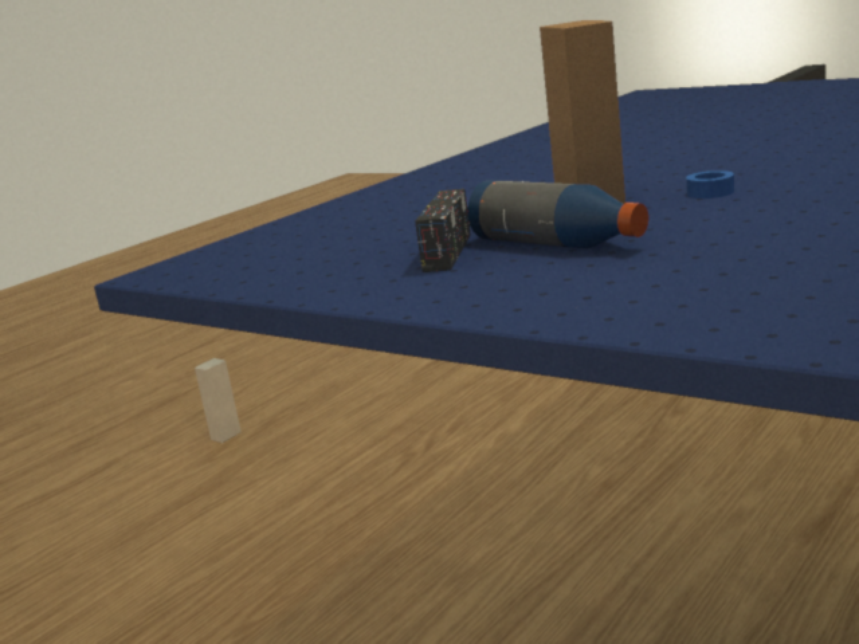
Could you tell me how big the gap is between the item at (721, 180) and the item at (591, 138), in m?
0.068
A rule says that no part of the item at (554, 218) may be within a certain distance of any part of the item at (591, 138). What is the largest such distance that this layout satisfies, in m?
0.080
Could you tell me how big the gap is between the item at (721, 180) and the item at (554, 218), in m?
0.164
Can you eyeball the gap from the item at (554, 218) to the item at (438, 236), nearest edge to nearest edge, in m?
0.007
